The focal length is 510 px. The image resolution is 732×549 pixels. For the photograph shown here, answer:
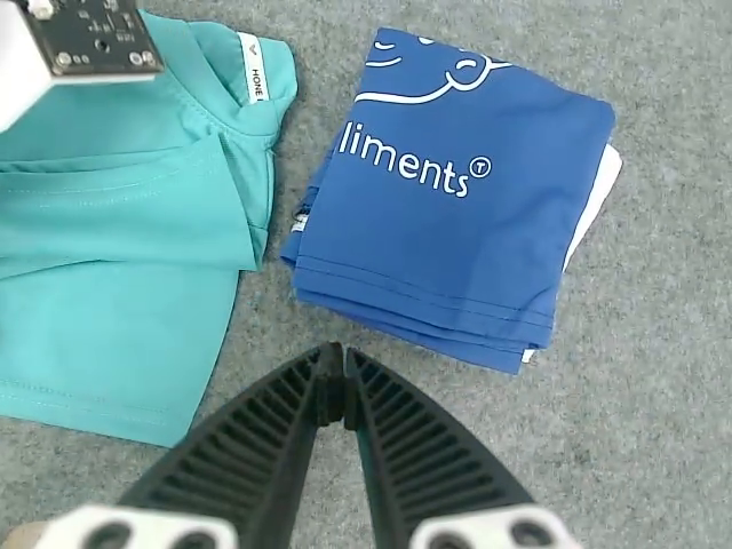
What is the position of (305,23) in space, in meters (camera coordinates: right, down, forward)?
(-0.042, -0.149, 0.306)

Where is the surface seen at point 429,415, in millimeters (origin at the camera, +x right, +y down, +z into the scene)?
(11, 29, 105)

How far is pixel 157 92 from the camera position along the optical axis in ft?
0.911

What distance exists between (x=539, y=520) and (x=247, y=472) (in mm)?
47

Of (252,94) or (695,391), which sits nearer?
(252,94)

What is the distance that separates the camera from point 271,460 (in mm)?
93

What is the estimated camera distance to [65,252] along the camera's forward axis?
0.855 feet

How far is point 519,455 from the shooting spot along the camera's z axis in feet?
1.099

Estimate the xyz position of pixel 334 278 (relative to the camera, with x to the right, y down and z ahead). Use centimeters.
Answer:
(-2.1, 0.2, 25.8)

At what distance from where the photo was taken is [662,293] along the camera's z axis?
37.8 centimetres

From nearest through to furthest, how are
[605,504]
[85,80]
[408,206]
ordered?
[85,80], [408,206], [605,504]

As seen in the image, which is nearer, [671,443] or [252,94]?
[252,94]

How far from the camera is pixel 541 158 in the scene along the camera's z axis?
293 millimetres

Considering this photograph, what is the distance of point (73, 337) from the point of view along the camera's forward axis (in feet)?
0.851

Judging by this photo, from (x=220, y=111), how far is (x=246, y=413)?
0.227 m

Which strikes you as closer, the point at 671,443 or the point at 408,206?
the point at 408,206

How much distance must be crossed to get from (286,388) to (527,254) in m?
0.199

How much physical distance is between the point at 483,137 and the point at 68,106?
0.221m

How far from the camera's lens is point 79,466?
0.256 metres

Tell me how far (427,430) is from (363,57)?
0.889 ft

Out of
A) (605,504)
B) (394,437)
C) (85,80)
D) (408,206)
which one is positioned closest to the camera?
(394,437)

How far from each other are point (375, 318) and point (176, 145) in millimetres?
143

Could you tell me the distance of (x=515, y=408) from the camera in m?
0.336
